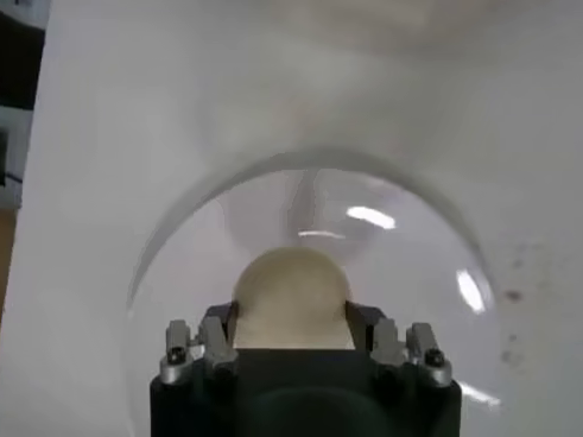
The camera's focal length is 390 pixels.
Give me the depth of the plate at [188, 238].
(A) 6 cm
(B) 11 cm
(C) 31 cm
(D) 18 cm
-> (C) 31 cm
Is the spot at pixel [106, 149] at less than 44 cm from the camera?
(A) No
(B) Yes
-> (B) Yes
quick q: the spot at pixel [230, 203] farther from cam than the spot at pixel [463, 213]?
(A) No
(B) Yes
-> (A) No
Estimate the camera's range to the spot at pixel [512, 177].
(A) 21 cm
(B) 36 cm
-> (B) 36 cm
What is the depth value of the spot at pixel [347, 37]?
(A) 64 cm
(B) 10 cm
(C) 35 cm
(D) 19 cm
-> (C) 35 cm
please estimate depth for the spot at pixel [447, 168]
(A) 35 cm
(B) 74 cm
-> (A) 35 cm
